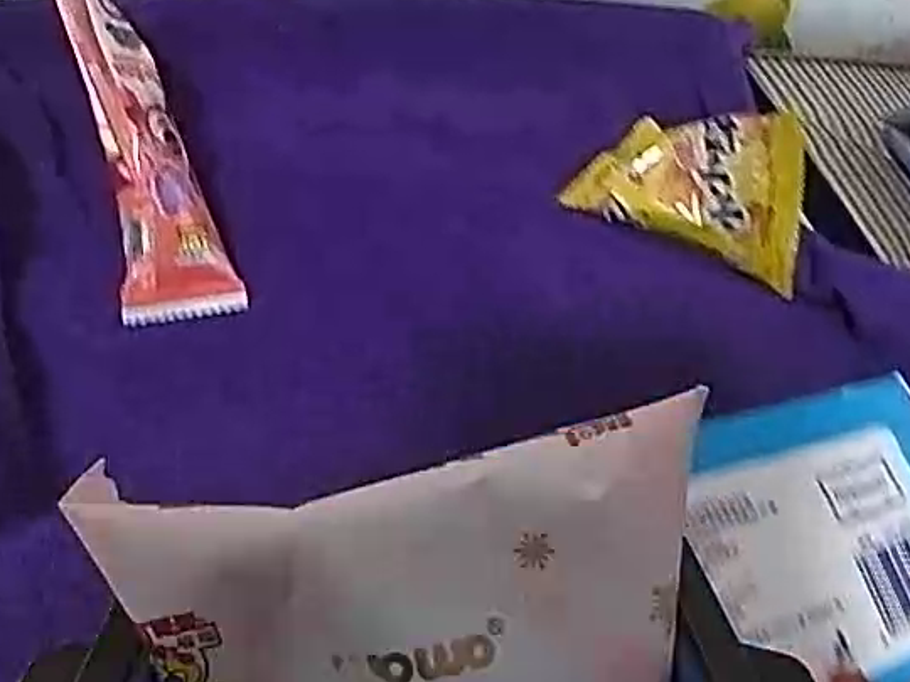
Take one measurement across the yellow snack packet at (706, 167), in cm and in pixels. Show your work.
Physical size: about 4.9 cm
Edge pixels: (677, 239), (728, 114)
Apparent size = sqrt((728 - 677)^2 + (239 - 114)^2) = 135 px
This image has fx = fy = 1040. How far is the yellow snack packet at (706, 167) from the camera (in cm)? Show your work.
Distance = focal length * physical size / apparent size = 1040 * 4.9 / 135 = 37.7 cm
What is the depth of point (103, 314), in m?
0.299
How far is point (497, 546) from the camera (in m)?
0.095
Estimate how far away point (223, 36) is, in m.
0.364
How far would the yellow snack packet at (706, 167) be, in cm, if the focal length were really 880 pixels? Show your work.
Distance = focal length * physical size / apparent size = 880 * 4.9 / 135 = 31.9 cm
